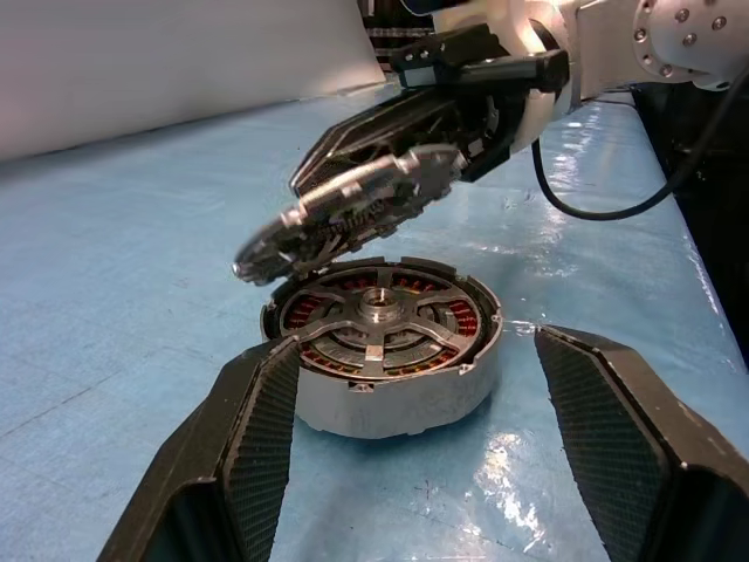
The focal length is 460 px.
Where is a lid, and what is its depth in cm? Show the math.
Location: (363, 204)
Edge pixels: (233, 270), (461, 156)
Apparent size = sqrt((461 - 233)^2 + (270 - 156)^2) = 255 px
Real size: about 8.6 cm
Distance = focal length * real size / apparent size = 460 * 8.6 / 255 = 15.5 cm
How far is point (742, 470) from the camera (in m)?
0.060
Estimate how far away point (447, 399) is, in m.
0.150
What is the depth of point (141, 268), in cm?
28.2
